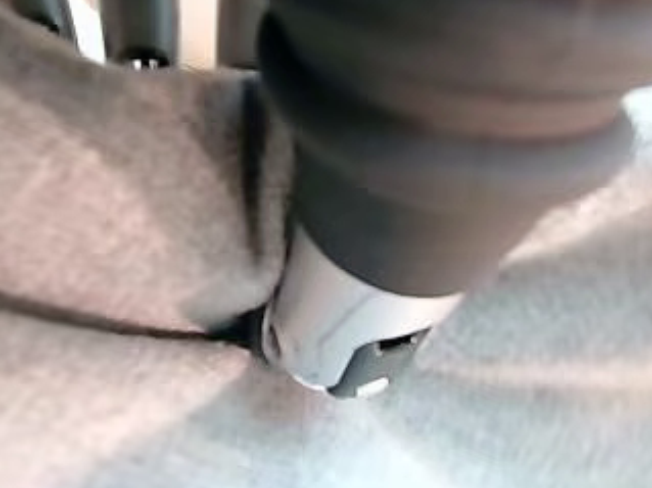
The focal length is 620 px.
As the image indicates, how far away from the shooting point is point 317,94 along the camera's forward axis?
2.53 inches

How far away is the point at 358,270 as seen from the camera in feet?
0.26

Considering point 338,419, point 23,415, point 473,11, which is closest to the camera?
point 473,11

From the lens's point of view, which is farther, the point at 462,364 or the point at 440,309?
the point at 462,364

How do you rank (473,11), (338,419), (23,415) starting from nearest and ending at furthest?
(473,11)
(23,415)
(338,419)

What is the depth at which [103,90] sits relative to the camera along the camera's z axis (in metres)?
0.08

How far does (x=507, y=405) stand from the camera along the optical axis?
0.12 metres

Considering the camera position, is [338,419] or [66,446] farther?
[338,419]

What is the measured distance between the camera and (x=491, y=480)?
114 mm

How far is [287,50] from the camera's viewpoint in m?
0.07

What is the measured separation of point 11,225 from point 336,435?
0.203 feet

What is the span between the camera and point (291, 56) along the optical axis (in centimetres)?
6.6

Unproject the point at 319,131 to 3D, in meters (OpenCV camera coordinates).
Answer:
(-0.001, -0.012, 0.065)

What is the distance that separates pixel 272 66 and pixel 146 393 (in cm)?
4.8

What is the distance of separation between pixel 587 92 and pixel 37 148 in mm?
64

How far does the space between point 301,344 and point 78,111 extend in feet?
0.15

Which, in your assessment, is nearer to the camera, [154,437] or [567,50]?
[567,50]

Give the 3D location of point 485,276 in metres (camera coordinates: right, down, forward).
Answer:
(0.020, 0.004, 0.081)

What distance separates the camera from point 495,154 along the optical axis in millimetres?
63

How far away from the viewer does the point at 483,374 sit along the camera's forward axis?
0.381 feet

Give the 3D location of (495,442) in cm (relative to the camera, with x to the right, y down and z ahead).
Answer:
(2.9, 3.5, 11.5)

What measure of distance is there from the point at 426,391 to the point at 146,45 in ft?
0.31

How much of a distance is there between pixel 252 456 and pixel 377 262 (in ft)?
0.12
